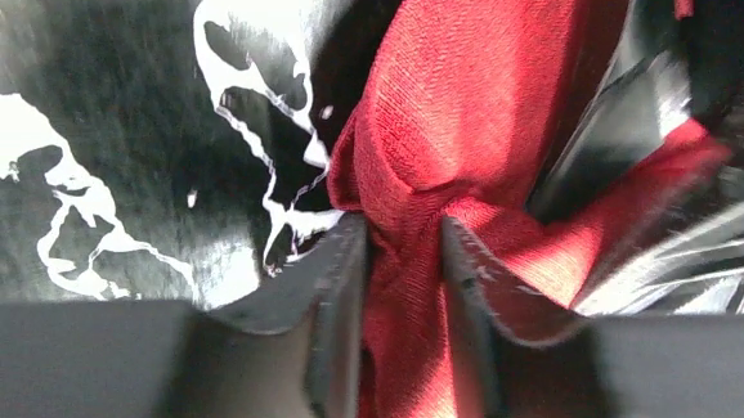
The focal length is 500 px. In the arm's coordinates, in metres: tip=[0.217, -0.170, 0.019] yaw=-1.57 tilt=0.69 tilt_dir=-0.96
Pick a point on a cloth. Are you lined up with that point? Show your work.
Cloth: at (447, 135)
Going straight down, the gripper lands at: (407, 225)
Gap right in the image ≈ 0.015 m
Gap up in the image ≈ 0.024 m
Image right, in the arm's axes = (cos(yaw), sin(yaw)) = (cos(-1.57), sin(-1.57)) = (0.001, -1.000)
Image up, in the arm's axes = (-sin(yaw), cos(yaw)) = (1.000, 0.001)
Move = gap right · image right + gap up · image up = 0.015 · (0.001, -1.000) + 0.024 · (1.000, 0.001) = (0.024, -0.015) m
Goal = tip + move = (0.217, -0.170) + (0.024, -0.015) = (0.241, -0.185) m
Length of the move = √(0.024² + (-0.015)²) = 0.028 m
Lined up (within 0.02 m)? 0.028 ≥ 0.02, so no
